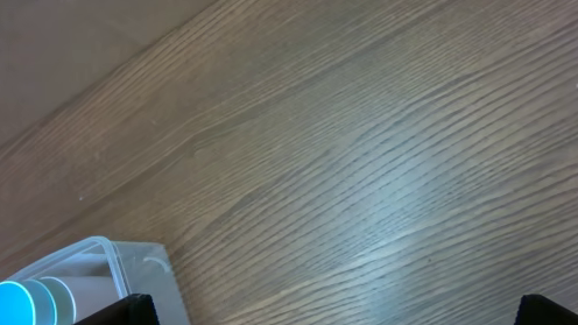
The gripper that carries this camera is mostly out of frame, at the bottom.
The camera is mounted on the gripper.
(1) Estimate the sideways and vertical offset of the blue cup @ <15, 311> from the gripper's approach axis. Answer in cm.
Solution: 30.6 left and 19.7 down
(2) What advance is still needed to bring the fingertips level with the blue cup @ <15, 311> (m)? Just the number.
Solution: 0.202
